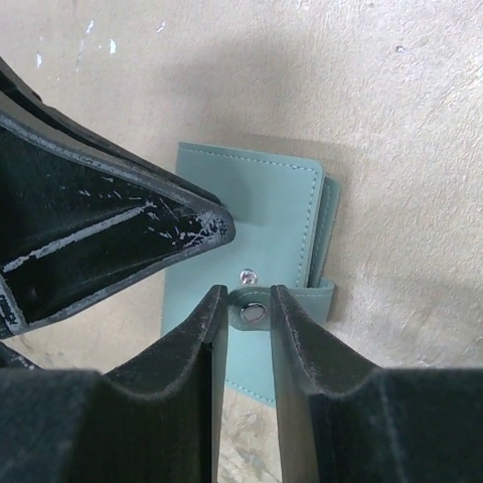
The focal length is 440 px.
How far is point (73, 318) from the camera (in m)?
0.301
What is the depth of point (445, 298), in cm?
15.5
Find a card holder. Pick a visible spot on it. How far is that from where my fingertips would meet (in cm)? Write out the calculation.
Where the fingertips would meet: pixel (248, 293), depth ≈ 15.0 cm
Card holder: pixel (275, 190), depth ≈ 17.1 cm
Forward = object depth − fingertip depth = 17.1 − 15.0 = 2.1 cm
Right of the fingertips ≈ 1.0 cm
Down from the fingertips ≈ -3.8 cm
Total distance = √(forward² + right² + down²) = √(2.1² + 1.0² + (-3.8)²) = 4.5 cm
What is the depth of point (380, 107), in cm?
15.6
